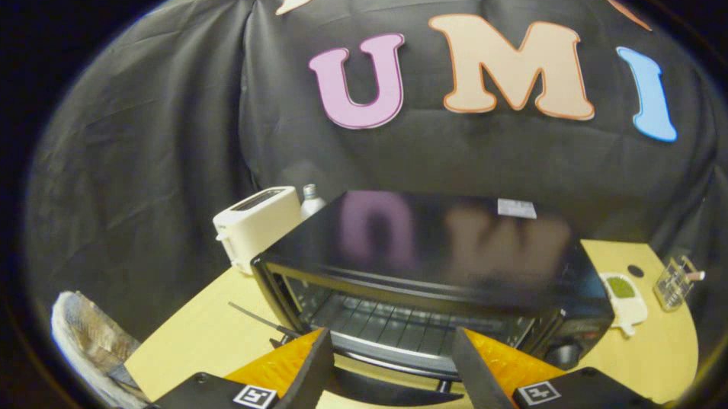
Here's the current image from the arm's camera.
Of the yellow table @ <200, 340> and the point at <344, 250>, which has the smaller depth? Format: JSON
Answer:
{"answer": "point at <344, 250>"}
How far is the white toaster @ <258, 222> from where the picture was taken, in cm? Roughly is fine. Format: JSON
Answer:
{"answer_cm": 51}
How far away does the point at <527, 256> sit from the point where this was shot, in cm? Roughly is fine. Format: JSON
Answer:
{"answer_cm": 18}
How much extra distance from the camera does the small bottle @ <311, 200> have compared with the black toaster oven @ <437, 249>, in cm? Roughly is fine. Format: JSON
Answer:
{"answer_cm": 33}
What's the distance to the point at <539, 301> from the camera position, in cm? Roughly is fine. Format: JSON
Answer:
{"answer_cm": 13}
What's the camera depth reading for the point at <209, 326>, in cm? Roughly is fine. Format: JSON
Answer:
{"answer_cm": 35}
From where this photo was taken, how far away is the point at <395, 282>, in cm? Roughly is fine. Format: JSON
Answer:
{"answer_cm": 17}
